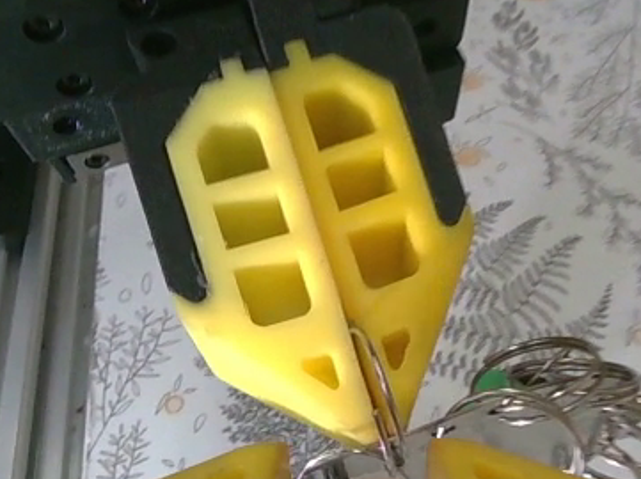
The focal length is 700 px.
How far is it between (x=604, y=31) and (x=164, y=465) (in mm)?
350

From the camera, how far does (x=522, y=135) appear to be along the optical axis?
37.1 centimetres

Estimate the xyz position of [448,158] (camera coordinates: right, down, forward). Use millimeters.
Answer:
(21, -13, 113)

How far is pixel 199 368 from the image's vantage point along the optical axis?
1.008ft

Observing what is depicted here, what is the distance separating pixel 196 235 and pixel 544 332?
0.230m

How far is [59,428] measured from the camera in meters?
0.300

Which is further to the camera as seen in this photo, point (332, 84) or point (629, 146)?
point (629, 146)

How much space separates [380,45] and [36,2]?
5.7 centimetres

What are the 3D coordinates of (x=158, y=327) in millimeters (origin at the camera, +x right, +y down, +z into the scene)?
(-73, 40, 321)

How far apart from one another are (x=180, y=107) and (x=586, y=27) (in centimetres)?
37.5

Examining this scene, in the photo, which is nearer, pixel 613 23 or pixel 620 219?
pixel 620 219

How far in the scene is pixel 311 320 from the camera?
10.7 cm

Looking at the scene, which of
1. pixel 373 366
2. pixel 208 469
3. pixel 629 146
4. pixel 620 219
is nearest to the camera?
pixel 208 469

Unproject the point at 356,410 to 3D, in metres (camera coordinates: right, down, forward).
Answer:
(0.006, 0.026, 0.107)

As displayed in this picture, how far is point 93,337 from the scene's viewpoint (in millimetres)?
322

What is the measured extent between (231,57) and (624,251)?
0.264 m

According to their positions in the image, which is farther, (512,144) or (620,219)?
(512,144)

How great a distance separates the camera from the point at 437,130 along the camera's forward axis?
11.4 centimetres

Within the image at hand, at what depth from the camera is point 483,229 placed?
0.337 metres

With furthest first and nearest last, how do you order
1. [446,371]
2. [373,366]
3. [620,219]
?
[620,219]
[446,371]
[373,366]

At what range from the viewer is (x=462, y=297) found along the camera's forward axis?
317 mm

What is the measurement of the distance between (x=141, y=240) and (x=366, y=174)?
25.6 cm

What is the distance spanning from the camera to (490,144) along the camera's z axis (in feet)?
1.208
